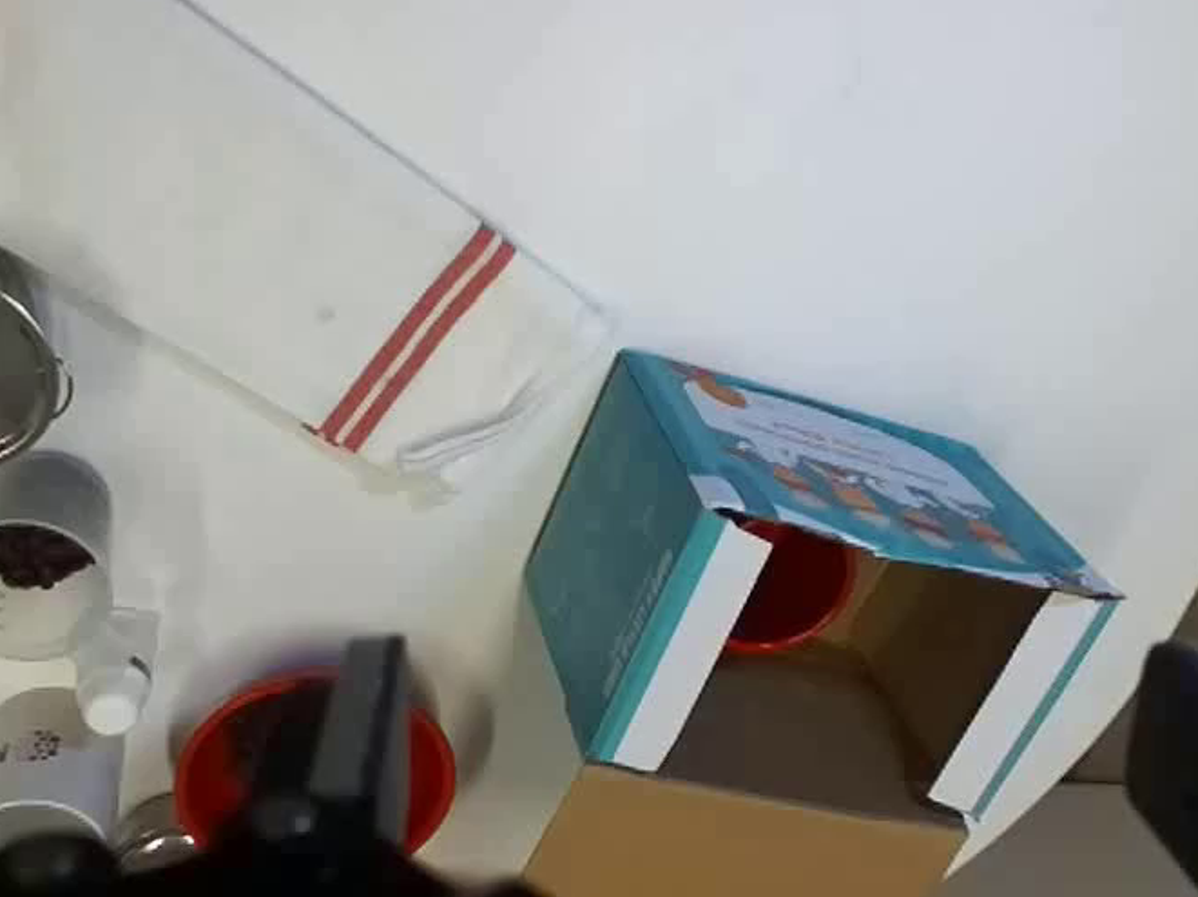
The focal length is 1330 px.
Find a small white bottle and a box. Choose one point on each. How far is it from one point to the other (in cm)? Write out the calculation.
Small white bottle: at (115, 649), depth ≈ 73.6 cm
Box: at (791, 776), depth ≈ 71.8 cm
Difference in the image plane ≈ 37.6 cm
Depth difference = 73.6 − 71.8 = 1.8 cm
Total distance = √(difference in the image plane² + depth difference²) = √(37.6² + 1.8²) = 37.6 cm
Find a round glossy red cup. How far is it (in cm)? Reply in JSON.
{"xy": [211, 772], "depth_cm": 78.7}
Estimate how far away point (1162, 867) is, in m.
2.17
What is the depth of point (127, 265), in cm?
65.9
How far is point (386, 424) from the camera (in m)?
0.72
